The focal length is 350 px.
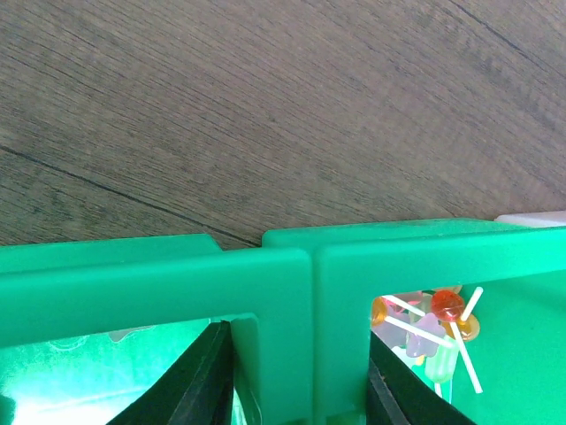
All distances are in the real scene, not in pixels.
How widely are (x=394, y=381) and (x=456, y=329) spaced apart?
110 millimetres

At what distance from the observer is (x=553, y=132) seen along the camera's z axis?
0.184 metres

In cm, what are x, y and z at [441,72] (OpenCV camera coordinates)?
(7.1, -6.6, 15.7)

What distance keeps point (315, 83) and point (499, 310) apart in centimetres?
12.2

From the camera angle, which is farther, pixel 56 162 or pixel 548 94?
pixel 548 94

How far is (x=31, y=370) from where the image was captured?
110 millimetres

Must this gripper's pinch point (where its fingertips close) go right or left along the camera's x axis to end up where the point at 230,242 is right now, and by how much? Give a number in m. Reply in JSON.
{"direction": "left", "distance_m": 0.022}

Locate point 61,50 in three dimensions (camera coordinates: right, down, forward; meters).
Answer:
(-0.072, -0.053, 0.110)

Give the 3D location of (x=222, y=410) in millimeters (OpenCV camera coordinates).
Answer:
(-15, 44, 78)

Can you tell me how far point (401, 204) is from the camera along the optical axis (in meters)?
0.159

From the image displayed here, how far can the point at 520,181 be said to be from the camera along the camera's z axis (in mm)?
181

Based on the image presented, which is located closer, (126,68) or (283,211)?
(126,68)

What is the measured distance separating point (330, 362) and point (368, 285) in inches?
0.61

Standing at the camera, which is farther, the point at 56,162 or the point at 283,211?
the point at 283,211

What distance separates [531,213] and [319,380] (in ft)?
0.572

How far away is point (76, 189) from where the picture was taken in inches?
4.57

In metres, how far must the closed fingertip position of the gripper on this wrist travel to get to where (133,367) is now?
0.059

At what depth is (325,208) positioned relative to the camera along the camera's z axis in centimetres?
14.6

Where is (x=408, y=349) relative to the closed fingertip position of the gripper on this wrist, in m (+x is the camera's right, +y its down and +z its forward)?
(0.054, 0.025, 0.059)

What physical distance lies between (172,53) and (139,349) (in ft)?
0.339

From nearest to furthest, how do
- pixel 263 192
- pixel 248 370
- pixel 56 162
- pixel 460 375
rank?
pixel 248 370 < pixel 56 162 < pixel 263 192 < pixel 460 375

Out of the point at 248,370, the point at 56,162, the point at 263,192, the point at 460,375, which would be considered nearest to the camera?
the point at 248,370

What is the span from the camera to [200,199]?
13.0 centimetres

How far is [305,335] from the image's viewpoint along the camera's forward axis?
0.198 feet

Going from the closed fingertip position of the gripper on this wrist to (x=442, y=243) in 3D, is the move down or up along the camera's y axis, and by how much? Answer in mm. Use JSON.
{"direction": "up", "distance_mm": 29}

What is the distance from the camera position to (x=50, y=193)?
0.373 feet

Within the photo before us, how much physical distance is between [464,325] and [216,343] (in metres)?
0.123
